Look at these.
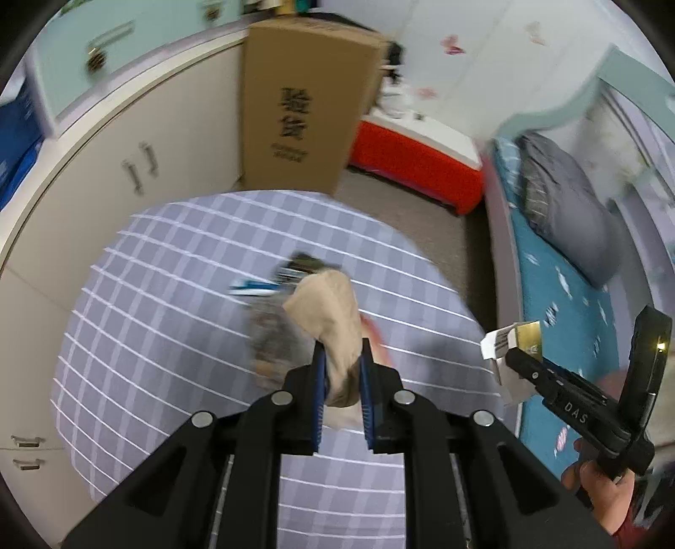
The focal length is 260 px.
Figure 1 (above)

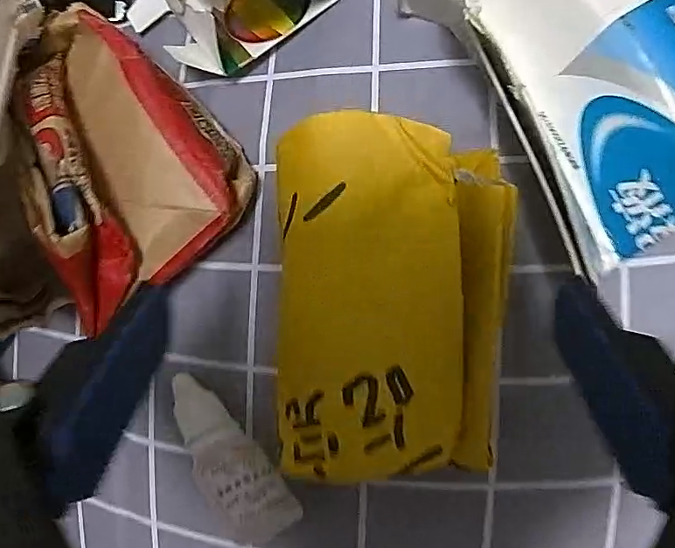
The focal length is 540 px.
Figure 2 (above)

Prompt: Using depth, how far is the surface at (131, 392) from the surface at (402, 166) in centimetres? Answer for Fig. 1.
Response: 139.2 centimeters

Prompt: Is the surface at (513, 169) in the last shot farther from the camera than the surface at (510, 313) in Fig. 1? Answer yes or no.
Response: no

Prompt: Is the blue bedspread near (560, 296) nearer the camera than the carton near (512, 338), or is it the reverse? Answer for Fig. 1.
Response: the carton

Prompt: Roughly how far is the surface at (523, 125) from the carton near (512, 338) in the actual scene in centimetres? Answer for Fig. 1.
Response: 157.9 centimeters

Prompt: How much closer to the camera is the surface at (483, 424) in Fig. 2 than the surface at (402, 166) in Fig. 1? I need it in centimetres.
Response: 111.4 centimeters

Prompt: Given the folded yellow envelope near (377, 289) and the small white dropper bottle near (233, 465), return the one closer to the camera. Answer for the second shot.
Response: the folded yellow envelope

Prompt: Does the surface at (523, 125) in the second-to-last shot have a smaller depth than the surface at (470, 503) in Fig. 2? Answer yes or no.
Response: no

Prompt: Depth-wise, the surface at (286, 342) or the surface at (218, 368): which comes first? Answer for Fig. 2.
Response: the surface at (286, 342)

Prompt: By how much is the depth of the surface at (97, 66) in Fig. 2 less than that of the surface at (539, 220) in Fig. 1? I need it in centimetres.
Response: 72.8 centimeters

